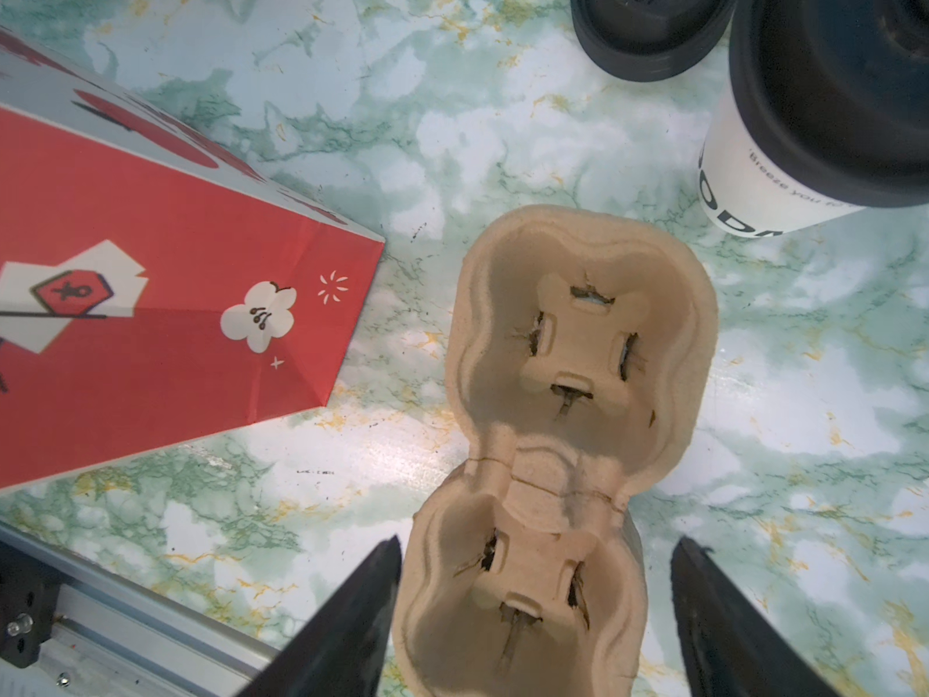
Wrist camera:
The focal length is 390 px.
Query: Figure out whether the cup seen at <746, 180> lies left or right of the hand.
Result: right
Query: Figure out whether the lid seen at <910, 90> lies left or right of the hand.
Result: right
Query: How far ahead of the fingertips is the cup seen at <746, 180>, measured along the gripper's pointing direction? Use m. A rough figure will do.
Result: approx. 0.10 m
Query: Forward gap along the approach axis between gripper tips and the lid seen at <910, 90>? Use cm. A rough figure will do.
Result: approx. 5 cm
